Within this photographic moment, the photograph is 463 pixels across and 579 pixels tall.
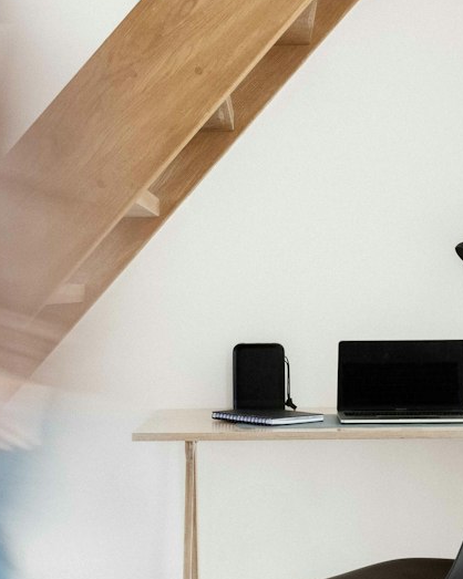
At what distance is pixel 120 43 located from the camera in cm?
218

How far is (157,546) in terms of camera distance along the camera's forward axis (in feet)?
10.6

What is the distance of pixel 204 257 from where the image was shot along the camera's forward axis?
10.6 feet

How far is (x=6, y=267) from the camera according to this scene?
6.86 feet

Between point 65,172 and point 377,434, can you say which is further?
point 377,434

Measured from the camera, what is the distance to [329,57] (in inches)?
128

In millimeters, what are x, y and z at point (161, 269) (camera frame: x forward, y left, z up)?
(3247, 194, 53)

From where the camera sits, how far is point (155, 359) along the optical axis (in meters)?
3.25

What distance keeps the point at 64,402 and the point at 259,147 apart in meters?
0.88

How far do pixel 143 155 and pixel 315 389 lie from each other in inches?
47.7

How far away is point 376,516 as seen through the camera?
3215 millimetres

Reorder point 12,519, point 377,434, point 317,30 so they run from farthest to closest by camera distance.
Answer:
point 317,30, point 377,434, point 12,519

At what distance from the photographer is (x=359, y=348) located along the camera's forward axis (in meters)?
2.81

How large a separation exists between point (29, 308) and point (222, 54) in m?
0.58

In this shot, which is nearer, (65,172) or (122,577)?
(65,172)

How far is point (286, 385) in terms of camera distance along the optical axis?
9.93 ft

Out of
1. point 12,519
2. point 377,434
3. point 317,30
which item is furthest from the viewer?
point 317,30

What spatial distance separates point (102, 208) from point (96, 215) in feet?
0.05

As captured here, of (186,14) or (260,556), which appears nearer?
(186,14)

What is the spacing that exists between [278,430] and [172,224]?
813 millimetres

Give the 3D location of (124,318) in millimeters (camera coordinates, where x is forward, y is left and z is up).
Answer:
(3259, 297, -82)

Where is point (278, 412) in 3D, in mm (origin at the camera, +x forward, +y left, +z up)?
(2872, -117, -305)

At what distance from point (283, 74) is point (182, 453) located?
108 cm
